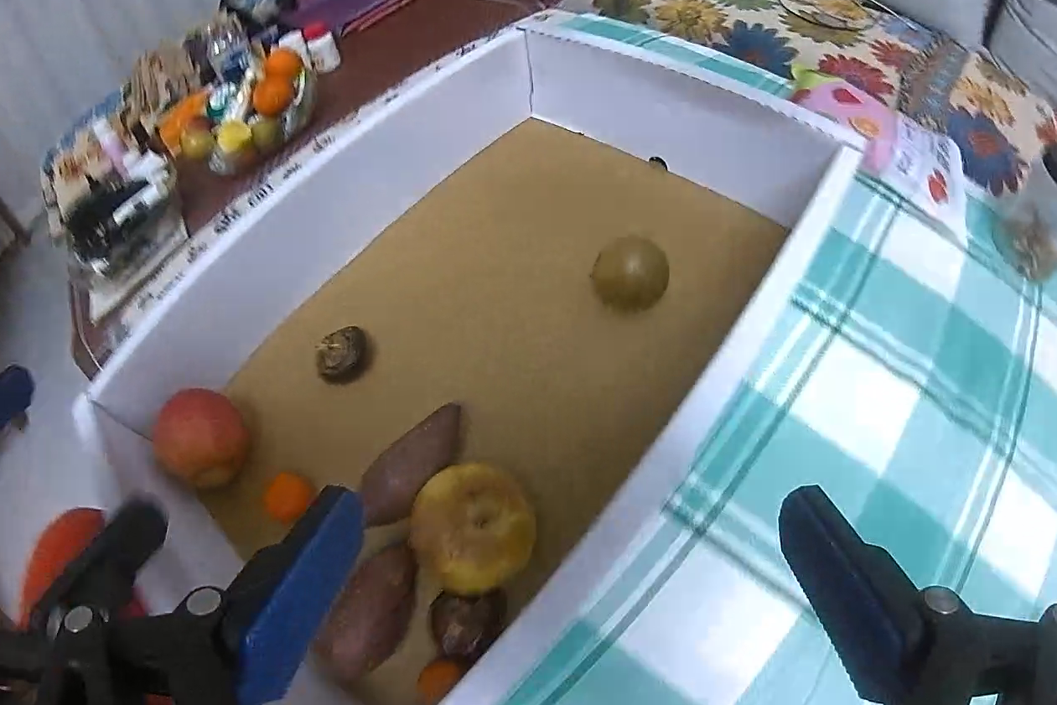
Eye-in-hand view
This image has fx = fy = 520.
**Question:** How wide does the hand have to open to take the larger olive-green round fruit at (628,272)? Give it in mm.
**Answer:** 50mm

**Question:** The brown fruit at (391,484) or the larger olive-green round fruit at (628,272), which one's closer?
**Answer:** The brown fruit

